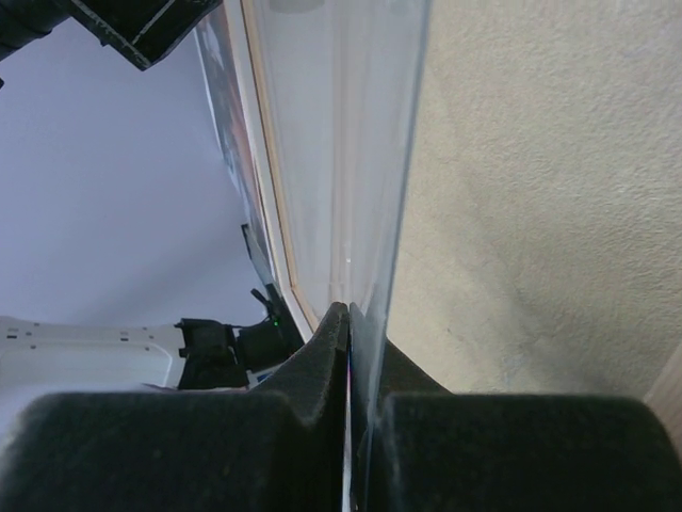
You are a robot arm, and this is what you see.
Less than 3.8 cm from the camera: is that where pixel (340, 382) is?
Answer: No.
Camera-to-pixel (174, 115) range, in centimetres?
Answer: 73.1 cm.
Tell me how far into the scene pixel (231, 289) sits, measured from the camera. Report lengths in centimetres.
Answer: 90.1 cm.
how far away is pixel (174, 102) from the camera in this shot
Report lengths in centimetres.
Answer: 72.3 cm.
